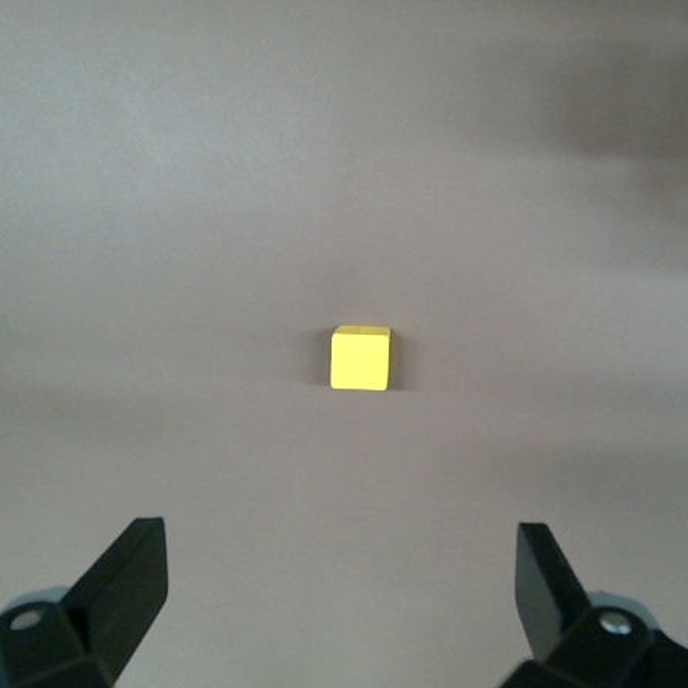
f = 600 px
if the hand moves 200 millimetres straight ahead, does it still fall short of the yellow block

Yes.

